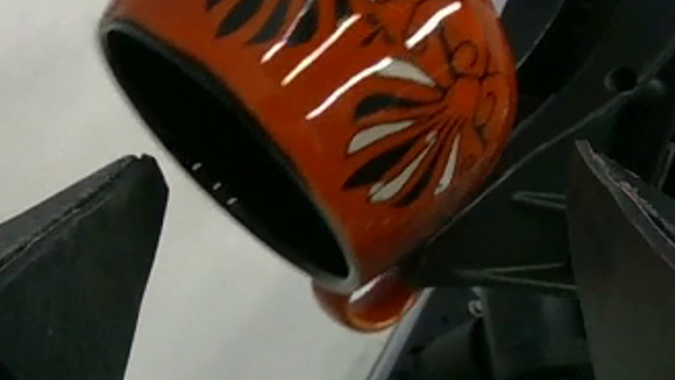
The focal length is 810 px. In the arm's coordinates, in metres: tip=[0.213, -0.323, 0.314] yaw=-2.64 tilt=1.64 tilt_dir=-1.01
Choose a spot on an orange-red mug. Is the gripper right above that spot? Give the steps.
Orange-red mug: at (306, 40)
Where the gripper would land: (354, 215)
Error right in the picture ≈ -0.025 m
Error up in the picture ≈ 0.014 m
Picture right, in the arm's axes = (cos(yaw), sin(yaw)) = (cos(-2.64), sin(-2.64)) = (-0.877, -0.481)
Picture up, in the arm's axes = (-sin(yaw), cos(yaw)) = (0.481, -0.877)
Move = error right · picture right + error up · picture up = -0.025 · (-0.877, -0.481) + 0.014 · (0.481, -0.877) = (0.029, 0.000) m
Target = tip + move = (0.213, -0.323) + (0.029, 0.000) = (0.242, -0.323) m
Length of the move = √(0.029² + 0.000²) = 0.029 m
Lined up (within 0.02 m)? 0.029 ≥ 0.02, so no
